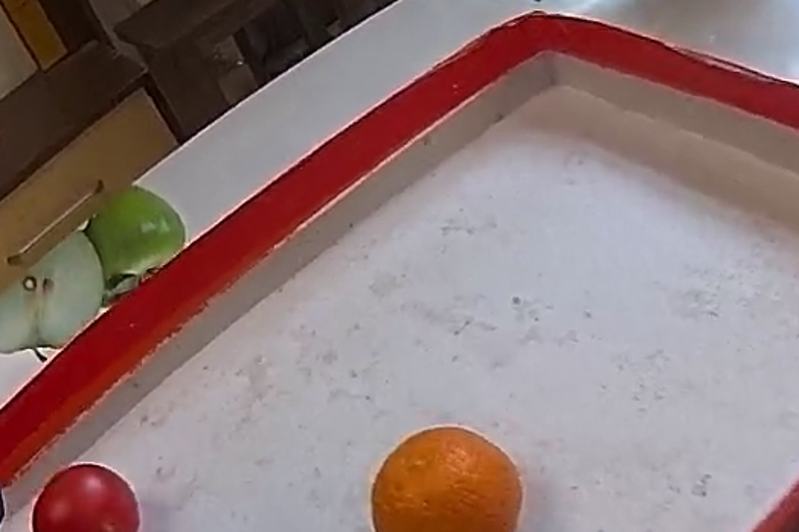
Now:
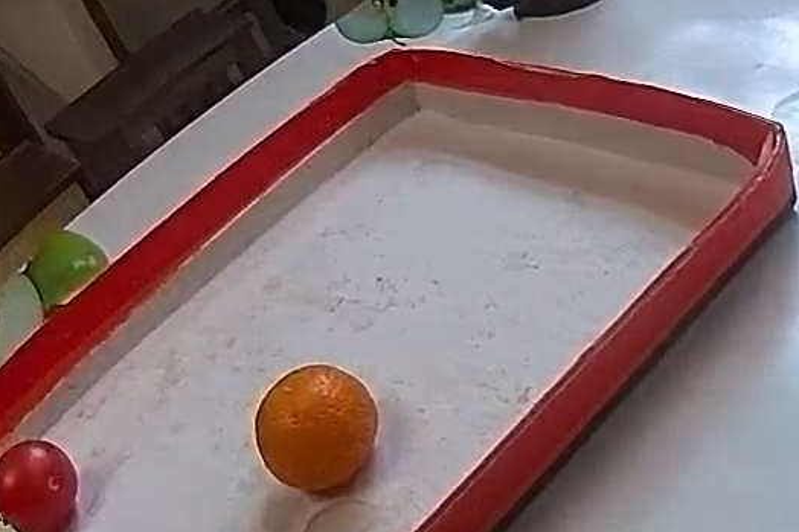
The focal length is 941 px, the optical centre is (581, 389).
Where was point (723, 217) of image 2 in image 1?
out of view
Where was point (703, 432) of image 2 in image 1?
out of view
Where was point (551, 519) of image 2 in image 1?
out of view
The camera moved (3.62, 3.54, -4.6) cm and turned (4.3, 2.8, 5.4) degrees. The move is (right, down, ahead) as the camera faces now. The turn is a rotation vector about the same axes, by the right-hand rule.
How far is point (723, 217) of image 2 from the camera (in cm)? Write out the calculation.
In image 1: out of view, so can't triangulate
Depth ≈ 24.7 cm
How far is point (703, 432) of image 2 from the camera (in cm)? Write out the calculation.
In image 1: out of view, so can't triangulate
Depth ≈ 24.0 cm
